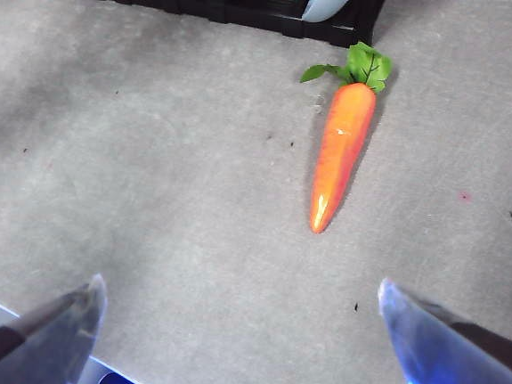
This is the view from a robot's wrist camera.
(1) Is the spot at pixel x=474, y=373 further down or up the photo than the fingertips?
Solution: In the photo, the spot at pixel x=474, y=373 appears further down.
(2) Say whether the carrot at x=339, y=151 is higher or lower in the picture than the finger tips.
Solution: In the picture, the carrot at x=339, y=151 appears higher than the finger tips.
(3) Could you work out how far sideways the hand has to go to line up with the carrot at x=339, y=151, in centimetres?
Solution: Approximately 8.3 centimetres to the right.
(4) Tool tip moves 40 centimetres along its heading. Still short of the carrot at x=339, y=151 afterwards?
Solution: Nope.
